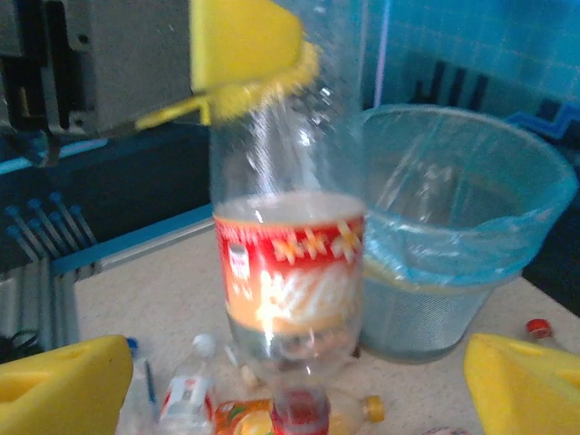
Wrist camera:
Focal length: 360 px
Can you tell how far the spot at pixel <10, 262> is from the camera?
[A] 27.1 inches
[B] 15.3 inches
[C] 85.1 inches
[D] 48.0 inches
A
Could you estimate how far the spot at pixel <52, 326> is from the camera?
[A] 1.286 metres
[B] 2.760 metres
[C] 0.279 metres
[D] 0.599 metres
D
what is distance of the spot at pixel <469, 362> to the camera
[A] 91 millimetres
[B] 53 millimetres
A
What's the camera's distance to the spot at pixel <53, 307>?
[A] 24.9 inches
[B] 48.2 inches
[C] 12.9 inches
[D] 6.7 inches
A
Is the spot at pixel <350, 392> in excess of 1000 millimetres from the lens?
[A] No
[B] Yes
A
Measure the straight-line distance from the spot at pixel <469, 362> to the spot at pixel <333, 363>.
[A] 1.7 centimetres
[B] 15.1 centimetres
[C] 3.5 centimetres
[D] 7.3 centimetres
D
